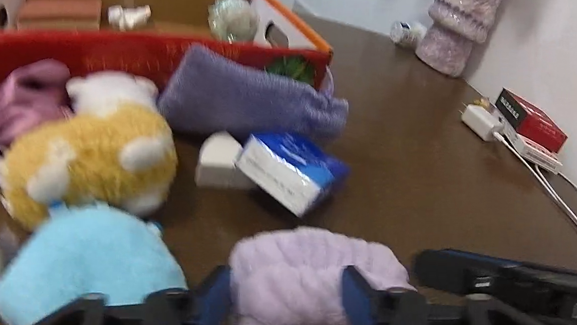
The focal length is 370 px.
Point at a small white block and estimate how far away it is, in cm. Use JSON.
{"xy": [217, 164], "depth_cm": 23.4}
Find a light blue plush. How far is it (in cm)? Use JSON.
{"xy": [84, 279], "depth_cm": 13.1}
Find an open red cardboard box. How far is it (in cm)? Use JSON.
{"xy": [129, 53], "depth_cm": 24.5}
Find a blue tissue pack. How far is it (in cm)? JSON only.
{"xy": [289, 169], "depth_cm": 21.0}
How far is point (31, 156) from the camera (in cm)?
14.9
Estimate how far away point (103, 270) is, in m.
0.136
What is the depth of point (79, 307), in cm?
8.4
